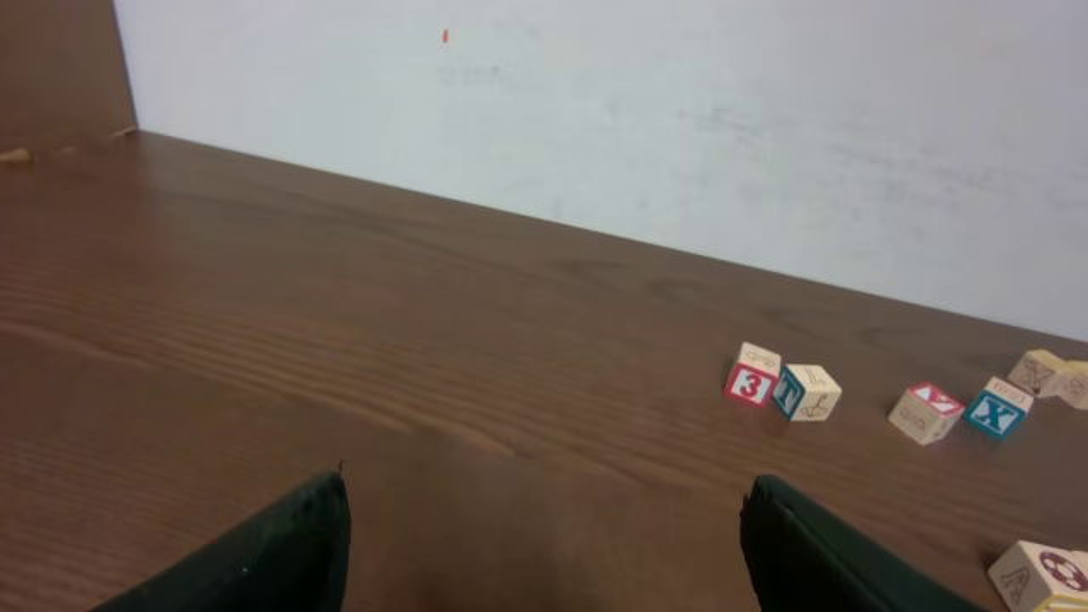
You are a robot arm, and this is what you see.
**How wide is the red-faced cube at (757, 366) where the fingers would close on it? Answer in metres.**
0.030 m

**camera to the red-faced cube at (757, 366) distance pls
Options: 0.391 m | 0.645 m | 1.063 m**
0.391 m

